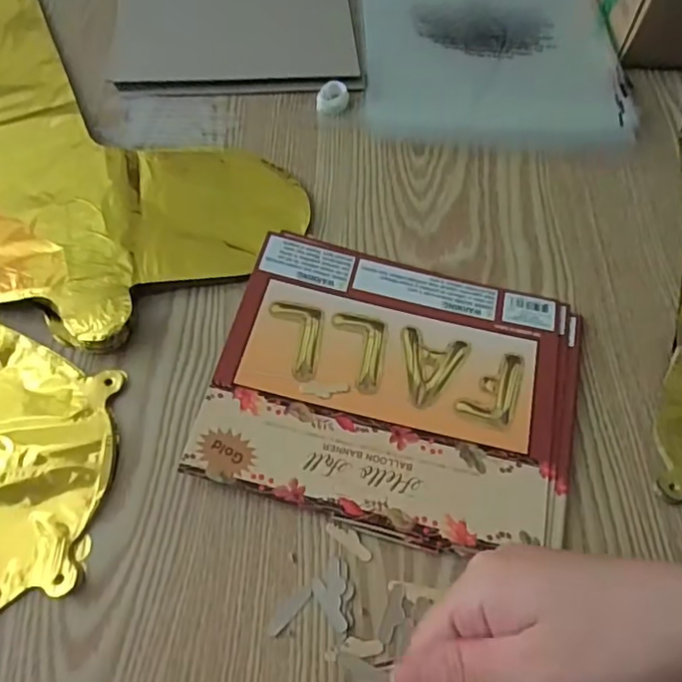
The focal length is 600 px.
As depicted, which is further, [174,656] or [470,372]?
[470,372]

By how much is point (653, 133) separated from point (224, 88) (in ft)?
1.141

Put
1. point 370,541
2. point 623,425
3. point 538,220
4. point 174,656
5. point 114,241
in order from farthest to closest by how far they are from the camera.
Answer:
point 538,220 → point 114,241 → point 623,425 → point 370,541 → point 174,656

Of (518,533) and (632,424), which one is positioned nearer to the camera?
(518,533)

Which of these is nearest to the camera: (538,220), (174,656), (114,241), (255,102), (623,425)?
(174,656)

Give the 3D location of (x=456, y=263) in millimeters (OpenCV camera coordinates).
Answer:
(78, -53, 405)

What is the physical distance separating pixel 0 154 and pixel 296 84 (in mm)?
232

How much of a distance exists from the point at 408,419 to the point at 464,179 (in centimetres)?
20.2

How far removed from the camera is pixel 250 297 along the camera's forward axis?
369 millimetres

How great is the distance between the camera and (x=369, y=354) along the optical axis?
356 mm

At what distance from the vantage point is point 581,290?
398mm

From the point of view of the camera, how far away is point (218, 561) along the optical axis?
30.5 cm

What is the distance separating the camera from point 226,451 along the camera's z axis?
0.322 meters

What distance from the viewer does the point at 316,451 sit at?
0.325 metres

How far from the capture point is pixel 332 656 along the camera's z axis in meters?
0.284

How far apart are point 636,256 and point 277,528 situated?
302 millimetres

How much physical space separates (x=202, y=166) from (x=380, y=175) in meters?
0.131

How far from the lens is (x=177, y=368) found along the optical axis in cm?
35.9

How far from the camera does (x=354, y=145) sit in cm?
45.8

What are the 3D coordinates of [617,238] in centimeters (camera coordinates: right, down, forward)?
(19.5, -7.2, 42.0)

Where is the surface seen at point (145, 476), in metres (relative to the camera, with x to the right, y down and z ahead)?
(-0.107, 0.074, 0.325)

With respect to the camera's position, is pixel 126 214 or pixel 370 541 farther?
pixel 126 214

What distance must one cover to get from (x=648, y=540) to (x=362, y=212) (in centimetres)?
26.9
